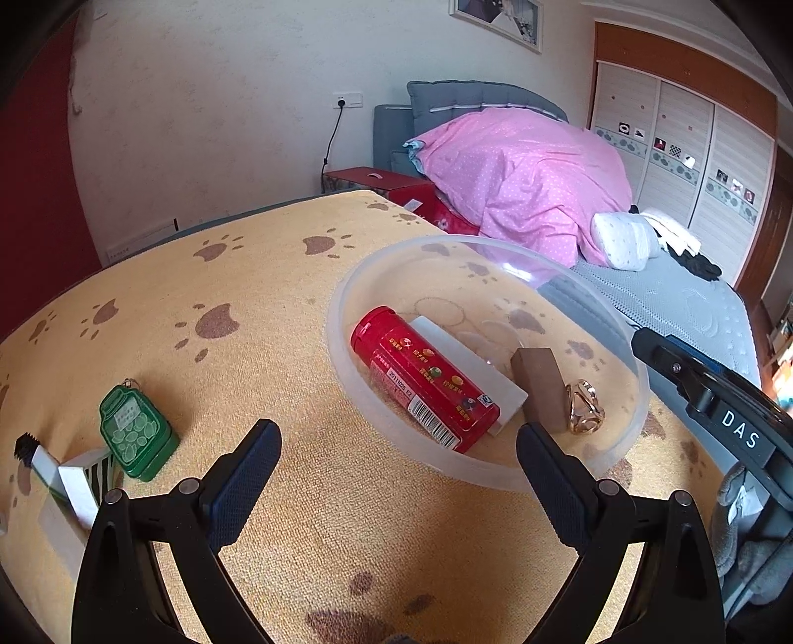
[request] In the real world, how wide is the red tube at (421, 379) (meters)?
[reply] 0.035 m
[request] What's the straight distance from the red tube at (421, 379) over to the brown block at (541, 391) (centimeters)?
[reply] 7.8 cm
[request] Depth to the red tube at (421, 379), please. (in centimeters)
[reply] 15.1 cm
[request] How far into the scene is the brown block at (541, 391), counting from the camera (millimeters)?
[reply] 168 mm
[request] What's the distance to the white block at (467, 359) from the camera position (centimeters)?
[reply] 18.3 cm
